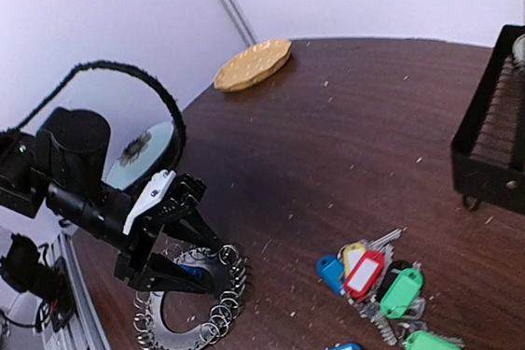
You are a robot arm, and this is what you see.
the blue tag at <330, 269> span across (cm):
2.3
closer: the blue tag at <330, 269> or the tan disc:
blue tag
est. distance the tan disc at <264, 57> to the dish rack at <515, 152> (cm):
62.4
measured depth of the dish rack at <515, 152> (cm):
19.0
